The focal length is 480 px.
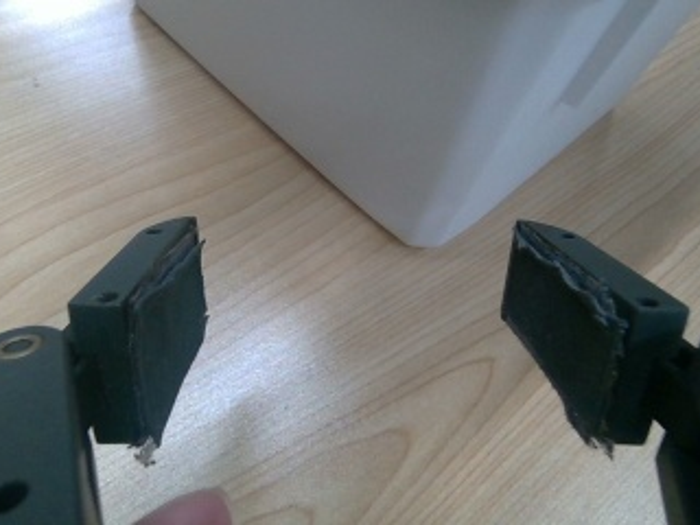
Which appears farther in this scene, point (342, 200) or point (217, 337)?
point (342, 200)

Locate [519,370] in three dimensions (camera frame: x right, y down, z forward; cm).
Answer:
(5.7, 3.7, 16.4)

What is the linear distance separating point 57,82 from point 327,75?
0.445 feet

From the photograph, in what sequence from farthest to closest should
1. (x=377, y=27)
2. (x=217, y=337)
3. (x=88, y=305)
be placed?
1. (x=217, y=337)
2. (x=377, y=27)
3. (x=88, y=305)

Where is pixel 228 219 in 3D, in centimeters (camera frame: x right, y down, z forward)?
(-4.7, -1.6, 17.9)

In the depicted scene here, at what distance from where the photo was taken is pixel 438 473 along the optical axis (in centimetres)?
14.4

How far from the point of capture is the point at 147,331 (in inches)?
2.95

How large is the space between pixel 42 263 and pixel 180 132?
7.7cm

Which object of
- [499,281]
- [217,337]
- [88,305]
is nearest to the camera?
[88,305]

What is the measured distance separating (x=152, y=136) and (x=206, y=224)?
0.051 meters

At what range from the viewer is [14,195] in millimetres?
171

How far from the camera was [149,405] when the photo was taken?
0.076 meters

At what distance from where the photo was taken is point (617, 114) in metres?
0.237

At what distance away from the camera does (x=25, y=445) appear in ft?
0.170

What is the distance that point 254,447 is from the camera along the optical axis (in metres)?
0.140

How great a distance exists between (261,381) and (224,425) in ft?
0.057

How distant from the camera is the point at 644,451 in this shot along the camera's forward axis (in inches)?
6.15

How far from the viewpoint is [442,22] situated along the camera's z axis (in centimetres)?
11.2

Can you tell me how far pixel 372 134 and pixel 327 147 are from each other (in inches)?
1.09

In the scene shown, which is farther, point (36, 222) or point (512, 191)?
point (512, 191)

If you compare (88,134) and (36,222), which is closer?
(36,222)

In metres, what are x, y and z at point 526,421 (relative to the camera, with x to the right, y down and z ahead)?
(0.057, 0.051, 0.156)

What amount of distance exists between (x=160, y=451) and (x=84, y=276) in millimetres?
67
